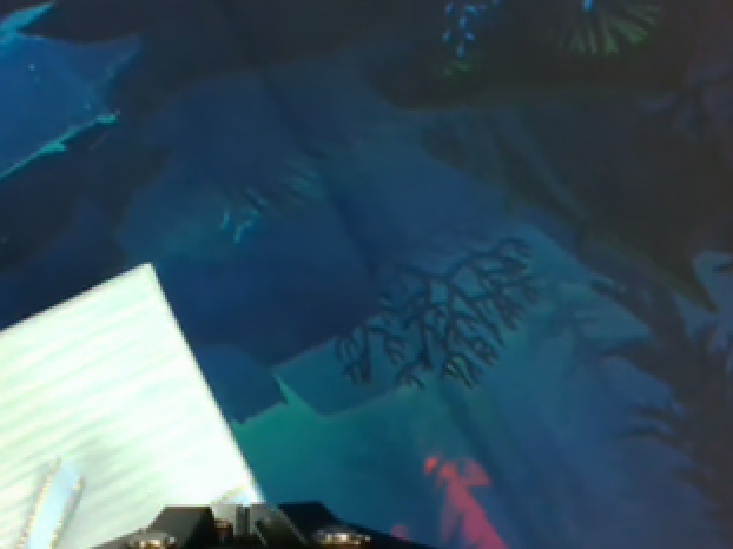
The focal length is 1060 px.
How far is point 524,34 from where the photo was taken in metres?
0.396

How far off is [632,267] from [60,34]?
0.224m

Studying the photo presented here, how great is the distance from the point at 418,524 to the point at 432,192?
4.71 inches

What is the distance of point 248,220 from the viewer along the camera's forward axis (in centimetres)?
38.1

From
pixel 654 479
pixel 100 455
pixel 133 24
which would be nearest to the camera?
pixel 100 455

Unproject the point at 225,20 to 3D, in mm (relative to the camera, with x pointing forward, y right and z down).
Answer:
(381, -51, -92)

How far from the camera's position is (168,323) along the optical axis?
11.89 inches

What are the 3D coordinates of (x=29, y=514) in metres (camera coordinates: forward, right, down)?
(0.279, -0.090, 0.065)

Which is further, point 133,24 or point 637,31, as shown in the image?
point 637,31

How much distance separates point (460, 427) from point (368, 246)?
7.3cm

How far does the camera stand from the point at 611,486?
39.9cm

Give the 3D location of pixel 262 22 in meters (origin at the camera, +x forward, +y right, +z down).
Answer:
(0.383, -0.037, -0.092)

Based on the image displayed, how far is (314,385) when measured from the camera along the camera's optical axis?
38.3 centimetres

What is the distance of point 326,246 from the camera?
1.263ft

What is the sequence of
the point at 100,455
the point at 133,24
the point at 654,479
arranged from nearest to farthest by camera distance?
the point at 100,455, the point at 133,24, the point at 654,479

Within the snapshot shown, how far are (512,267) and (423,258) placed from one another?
1.29 inches

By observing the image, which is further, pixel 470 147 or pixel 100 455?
pixel 470 147

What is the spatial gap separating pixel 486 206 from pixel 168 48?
129 mm

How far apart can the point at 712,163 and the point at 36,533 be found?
27.2 cm

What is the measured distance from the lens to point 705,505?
1.324 ft

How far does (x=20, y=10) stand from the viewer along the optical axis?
0.370 metres

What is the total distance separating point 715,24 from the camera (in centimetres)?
40.6
